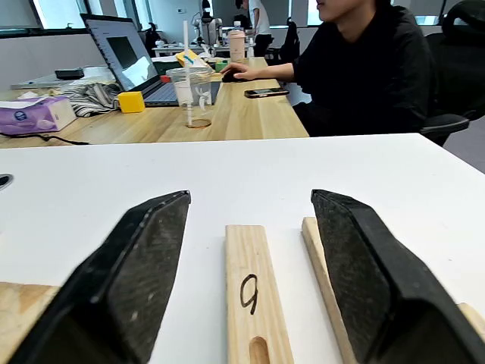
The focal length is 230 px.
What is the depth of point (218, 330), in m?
0.160
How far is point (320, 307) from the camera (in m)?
0.170
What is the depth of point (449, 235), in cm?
22.9
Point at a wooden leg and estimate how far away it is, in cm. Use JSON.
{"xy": [258, 340], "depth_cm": 13.4}
